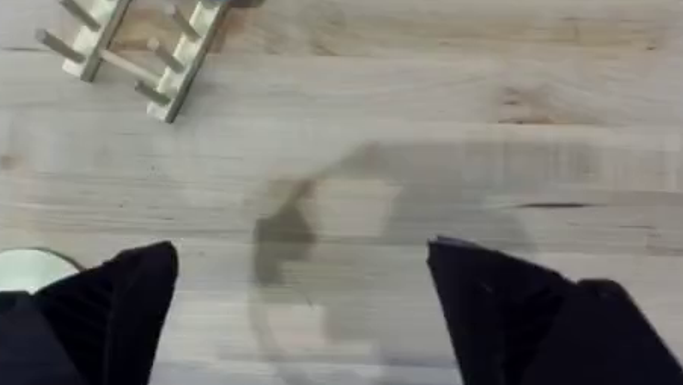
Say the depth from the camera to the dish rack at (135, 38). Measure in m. Approx. 0.404 m.
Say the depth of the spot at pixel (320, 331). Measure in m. Approx. 0.406 m.
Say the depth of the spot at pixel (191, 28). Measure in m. Approx. 0.375 m.
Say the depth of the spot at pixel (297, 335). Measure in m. Approx. 0.405 m.
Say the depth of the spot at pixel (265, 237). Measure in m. Approx. 0.406 m.
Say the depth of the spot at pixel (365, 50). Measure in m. Approx. 0.410 m.
